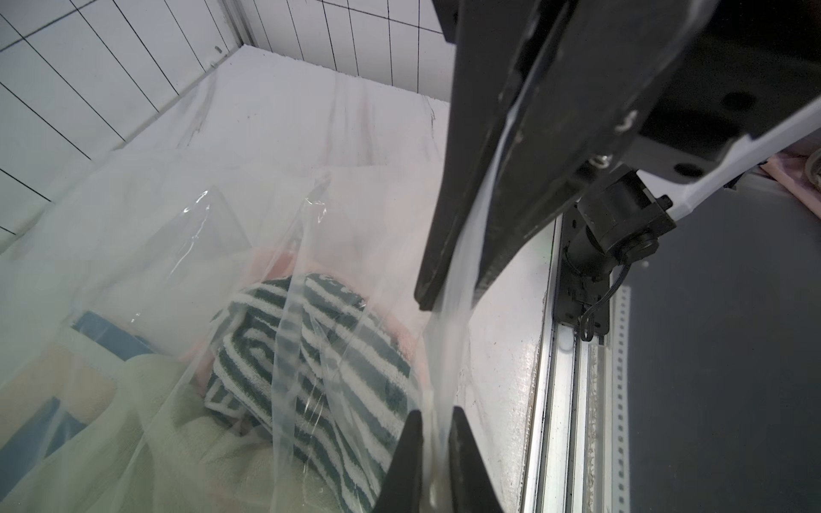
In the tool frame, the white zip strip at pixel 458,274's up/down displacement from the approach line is 5cm up.
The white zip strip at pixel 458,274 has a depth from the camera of 8cm.
